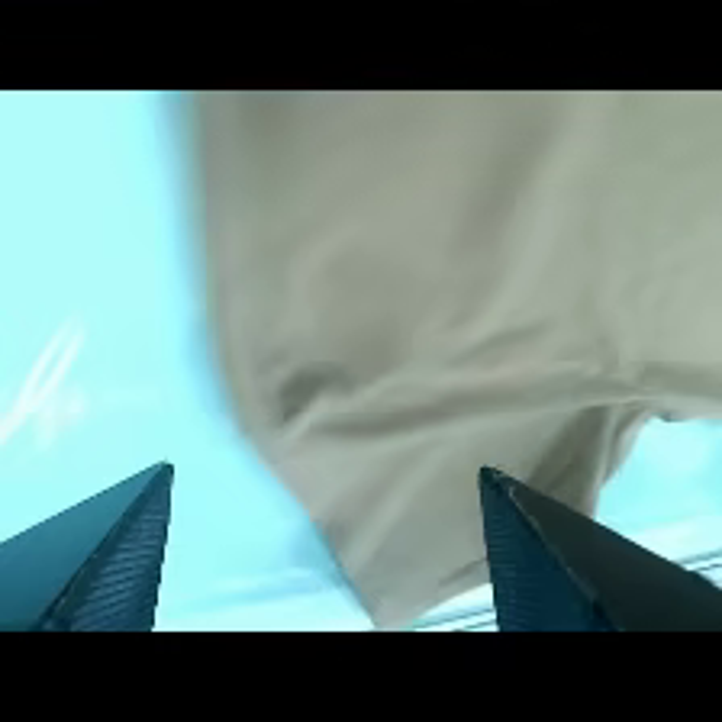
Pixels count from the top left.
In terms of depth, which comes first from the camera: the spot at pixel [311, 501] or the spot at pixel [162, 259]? the spot at pixel [162, 259]
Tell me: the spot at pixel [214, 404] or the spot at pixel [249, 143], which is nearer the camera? the spot at pixel [249, 143]
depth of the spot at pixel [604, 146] 260 millimeters
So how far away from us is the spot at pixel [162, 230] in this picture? 206 millimeters
